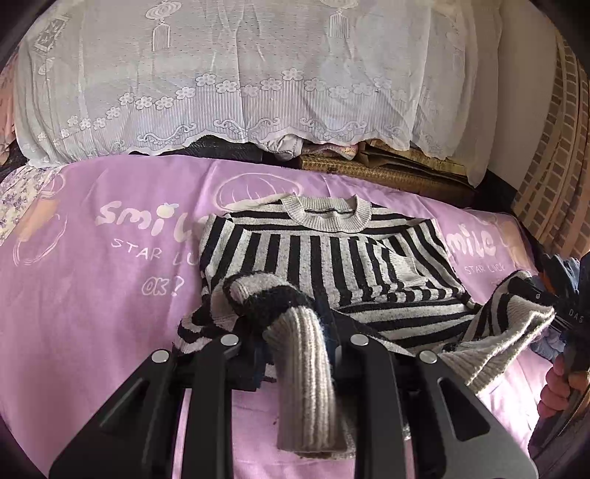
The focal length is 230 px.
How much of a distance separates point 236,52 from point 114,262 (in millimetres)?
533

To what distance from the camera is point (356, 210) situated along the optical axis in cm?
39.9

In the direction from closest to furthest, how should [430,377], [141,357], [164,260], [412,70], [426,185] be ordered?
[430,377]
[141,357]
[164,260]
[412,70]
[426,185]

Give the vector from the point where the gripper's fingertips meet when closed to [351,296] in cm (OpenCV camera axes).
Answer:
(6.4, 2.5, 11.1)

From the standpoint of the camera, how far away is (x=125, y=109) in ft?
1.363

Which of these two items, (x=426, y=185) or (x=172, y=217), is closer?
(x=172, y=217)

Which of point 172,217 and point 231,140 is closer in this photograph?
point 172,217

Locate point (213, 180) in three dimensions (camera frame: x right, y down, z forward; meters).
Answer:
(-0.159, -0.123, 0.425)

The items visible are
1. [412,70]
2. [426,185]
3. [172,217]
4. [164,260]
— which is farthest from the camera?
[426,185]

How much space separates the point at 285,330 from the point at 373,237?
1.079 ft

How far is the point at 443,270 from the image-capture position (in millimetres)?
303

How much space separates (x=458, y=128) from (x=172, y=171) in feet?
2.748

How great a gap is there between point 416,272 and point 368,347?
27.9 cm

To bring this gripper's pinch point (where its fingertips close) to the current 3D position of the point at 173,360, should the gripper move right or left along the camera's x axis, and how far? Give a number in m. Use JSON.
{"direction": "left", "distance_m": 0.044}

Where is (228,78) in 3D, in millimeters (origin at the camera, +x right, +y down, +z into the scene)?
(-162, -412, 446)

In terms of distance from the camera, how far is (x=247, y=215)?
35.8 centimetres

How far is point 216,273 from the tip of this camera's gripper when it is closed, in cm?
14.9

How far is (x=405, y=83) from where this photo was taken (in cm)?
43.6

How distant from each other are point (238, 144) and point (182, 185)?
0.869 ft

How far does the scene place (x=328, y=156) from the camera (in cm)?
63.0

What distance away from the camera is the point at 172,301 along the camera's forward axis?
220 mm

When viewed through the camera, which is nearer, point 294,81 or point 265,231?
point 265,231

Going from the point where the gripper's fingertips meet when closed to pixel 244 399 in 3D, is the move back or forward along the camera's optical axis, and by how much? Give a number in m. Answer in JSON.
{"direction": "forward", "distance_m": 0.028}

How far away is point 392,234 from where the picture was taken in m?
0.376

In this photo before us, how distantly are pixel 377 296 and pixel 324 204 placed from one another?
0.203 metres

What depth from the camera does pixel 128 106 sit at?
413mm

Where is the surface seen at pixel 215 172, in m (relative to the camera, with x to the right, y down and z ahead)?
(-0.164, -0.147, 0.448)
